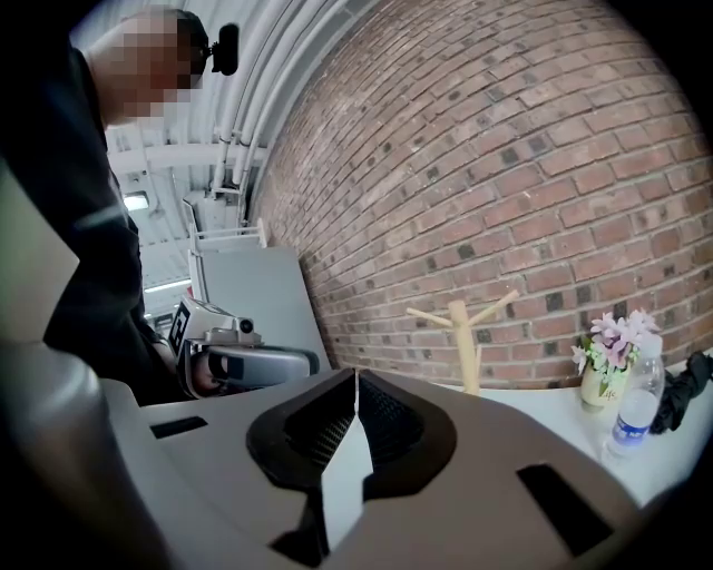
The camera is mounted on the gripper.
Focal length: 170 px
[INFO] farther from camera (point (x=296, y=166) vs point (x=247, y=150)): point (x=247, y=150)
[INFO] depth of point (x=223, y=178): 122.4cm
[INFO] camera depth of point (x=281, y=322): 79.5cm
[INFO] more remote of point (x=472, y=279) and point (x=393, y=210): point (x=393, y=210)
[INFO] point (x=225, y=321) camera distance: 17.3cm
